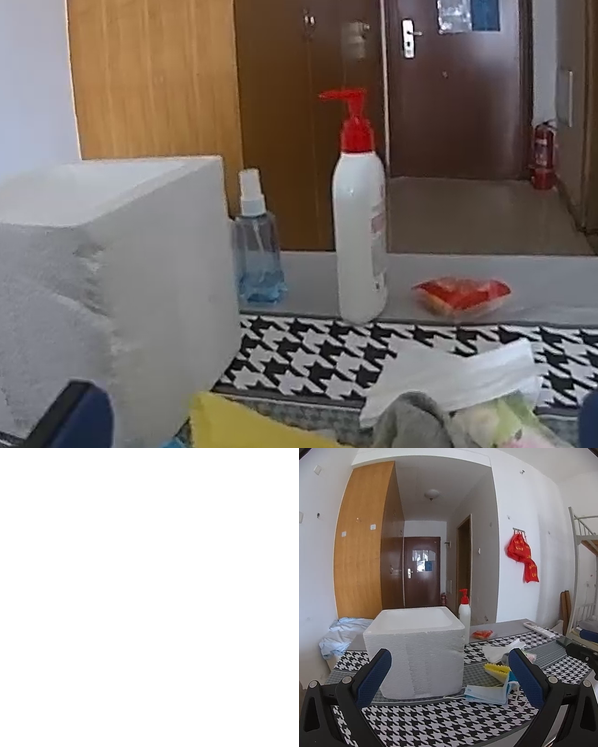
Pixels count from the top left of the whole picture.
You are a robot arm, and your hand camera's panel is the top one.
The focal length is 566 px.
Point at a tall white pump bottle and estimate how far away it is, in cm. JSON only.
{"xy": [363, 225], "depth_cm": 46.5}
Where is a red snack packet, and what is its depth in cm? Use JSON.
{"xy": [461, 295], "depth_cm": 48.7}
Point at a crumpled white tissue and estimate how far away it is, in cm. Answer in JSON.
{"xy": [459, 373], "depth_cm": 34.1}
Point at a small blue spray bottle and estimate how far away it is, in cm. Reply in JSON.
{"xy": [257, 248], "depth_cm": 52.7}
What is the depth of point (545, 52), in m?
3.57
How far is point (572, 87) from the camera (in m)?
2.99
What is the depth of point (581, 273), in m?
0.56
